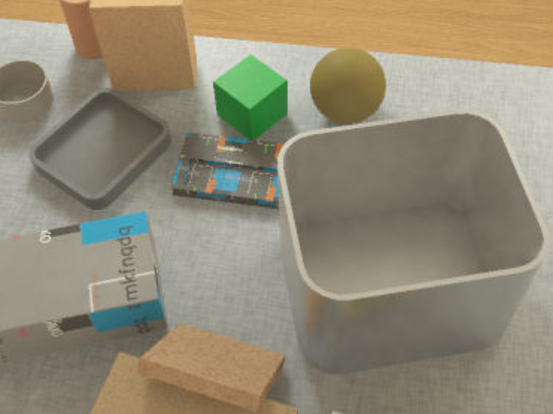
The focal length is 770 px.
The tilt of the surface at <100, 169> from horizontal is 0 degrees.
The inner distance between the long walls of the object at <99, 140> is 3.0 inches.
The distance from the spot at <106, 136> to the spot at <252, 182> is 5.5 inches.
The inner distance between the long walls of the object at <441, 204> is 4.8 inches.
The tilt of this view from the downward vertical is 33 degrees.
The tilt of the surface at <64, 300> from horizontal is 0 degrees.
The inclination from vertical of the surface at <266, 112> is 0 degrees.
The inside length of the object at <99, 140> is 3.5 inches.
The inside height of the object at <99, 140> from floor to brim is 0.5 inches.
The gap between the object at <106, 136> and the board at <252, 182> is 0.6 inches.
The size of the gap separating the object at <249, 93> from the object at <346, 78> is 0.8 inches.
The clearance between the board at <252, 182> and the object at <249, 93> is 0.2 inches.
